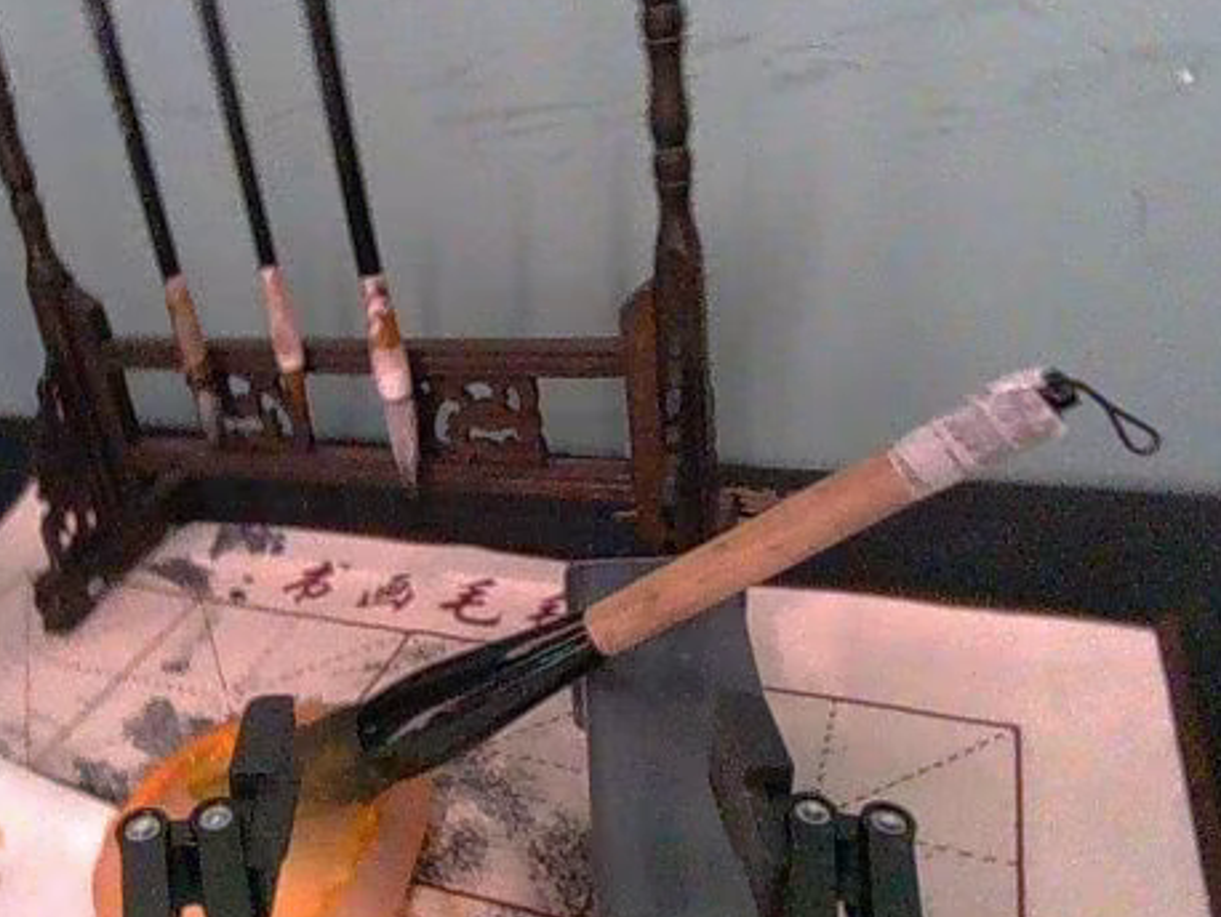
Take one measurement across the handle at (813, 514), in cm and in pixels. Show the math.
Physical size ≈ 11.1 cm
Edge pixels: (587, 627), (1048, 398)
Size in pixels = √((1048 - 587)² + (627 - 398)²) = 515 px
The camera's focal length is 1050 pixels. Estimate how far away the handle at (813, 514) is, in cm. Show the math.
Depth = focal length · physical size / size in pixels = 1050 · 11.1 / 515 = 22.6 cm
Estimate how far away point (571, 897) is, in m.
0.275
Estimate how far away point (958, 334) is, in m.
0.407
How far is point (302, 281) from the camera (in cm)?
52.8
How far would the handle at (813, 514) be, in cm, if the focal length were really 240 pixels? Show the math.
Depth = focal length · physical size / size in pixels = 240 · 11.1 / 515 = 5.2 cm
